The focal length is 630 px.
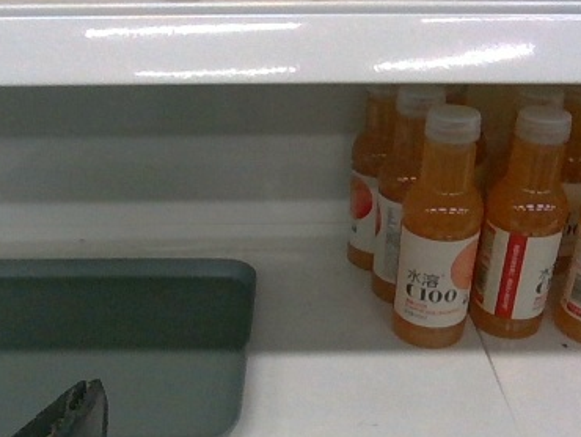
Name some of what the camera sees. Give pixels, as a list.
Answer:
- tray [35, 348]

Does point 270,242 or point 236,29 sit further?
point 270,242

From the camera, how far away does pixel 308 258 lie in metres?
0.655

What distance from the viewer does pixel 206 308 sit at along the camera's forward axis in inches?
22.51

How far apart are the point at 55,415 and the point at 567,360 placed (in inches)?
19.94

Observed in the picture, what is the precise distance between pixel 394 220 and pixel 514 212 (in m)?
0.098

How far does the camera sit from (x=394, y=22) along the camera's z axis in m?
0.264

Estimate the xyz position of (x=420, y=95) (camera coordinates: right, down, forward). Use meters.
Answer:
(0.104, -0.099, 0.514)

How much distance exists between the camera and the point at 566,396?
18.64 inches

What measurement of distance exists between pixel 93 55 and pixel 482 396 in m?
0.368

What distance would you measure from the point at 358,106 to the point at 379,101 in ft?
0.204

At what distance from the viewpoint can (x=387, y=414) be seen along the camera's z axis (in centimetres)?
45.4

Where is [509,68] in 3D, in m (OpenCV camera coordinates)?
(0.093, -0.064, 0.271)

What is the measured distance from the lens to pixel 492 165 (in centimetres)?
51.6

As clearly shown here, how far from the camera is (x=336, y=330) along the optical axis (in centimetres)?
54.6

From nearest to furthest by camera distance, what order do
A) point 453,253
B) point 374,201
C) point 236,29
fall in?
point 236,29, point 453,253, point 374,201

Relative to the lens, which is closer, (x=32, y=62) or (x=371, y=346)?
(x=32, y=62)

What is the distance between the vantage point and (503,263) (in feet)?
1.669
